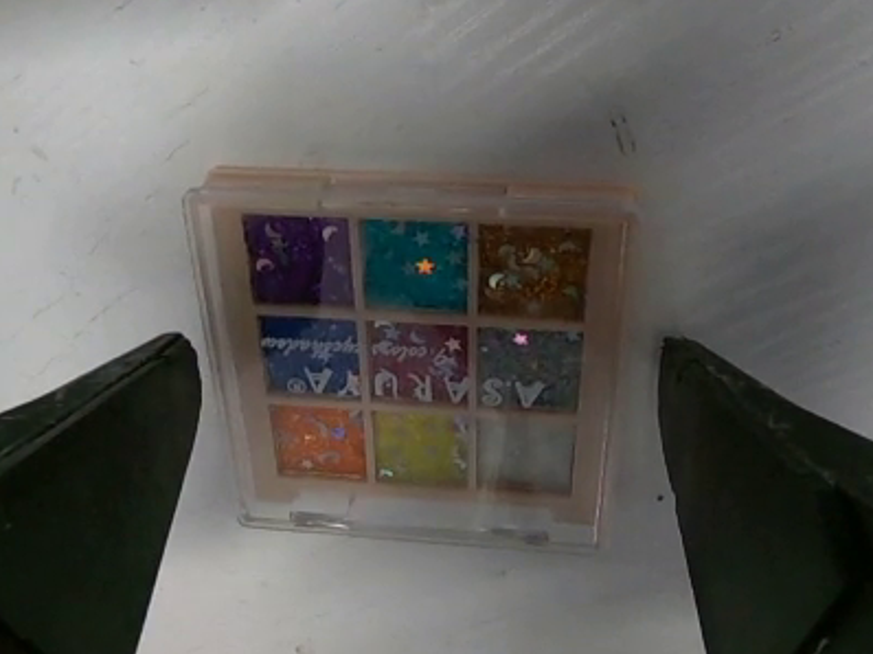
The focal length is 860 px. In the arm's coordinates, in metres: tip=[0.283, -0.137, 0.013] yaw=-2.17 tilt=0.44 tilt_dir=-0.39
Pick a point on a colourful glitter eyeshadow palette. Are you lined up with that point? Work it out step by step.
Colourful glitter eyeshadow palette: pixel (415, 339)
Where the gripper would land: (425, 353)
Offset right in the image: about -0.002 m
Offset up in the image: about 0.002 m
Image right, in the arm's axes = (cos(yaw), sin(yaw)) = (cos(-2.17), sin(-2.17)) = (-0.564, -0.826)
Image up, in the arm's axes = (-sin(yaw), cos(yaw)) = (0.826, -0.564)
Move = offset right * image right + offset up * image up = -0.002 * (-0.564, -0.826) + 0.002 * (0.826, -0.564) = (0.003, 0.001) m
Goal = tip + move = (0.283, -0.137) + (0.003, 0.001) = (0.286, -0.136) m
Length of the move = sqrt(0.003^2 + 0.001^2) = 0.003 m
Lined up (within 0.02 m)? 0.003 < 0.02, so yes
